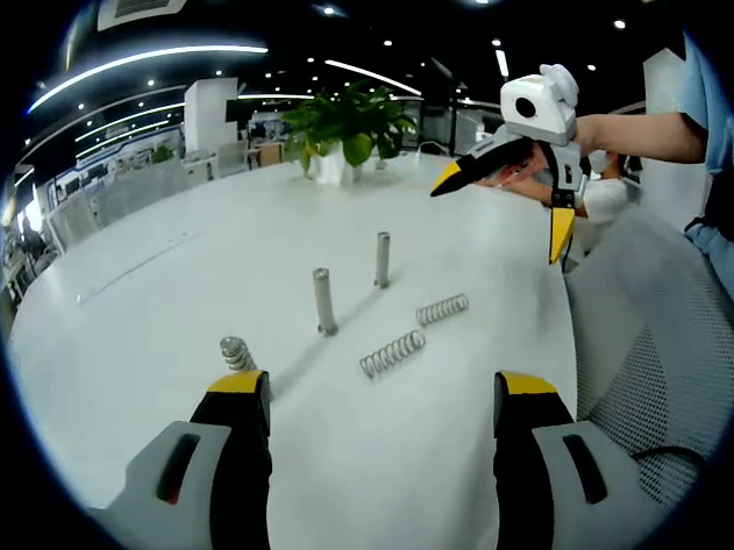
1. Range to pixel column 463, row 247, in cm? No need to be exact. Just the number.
35
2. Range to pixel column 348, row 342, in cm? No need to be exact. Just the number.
20
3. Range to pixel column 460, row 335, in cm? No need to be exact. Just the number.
20
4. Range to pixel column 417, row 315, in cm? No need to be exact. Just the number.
21
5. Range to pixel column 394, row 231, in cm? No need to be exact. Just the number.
38
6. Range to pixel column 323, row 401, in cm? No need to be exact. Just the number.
15
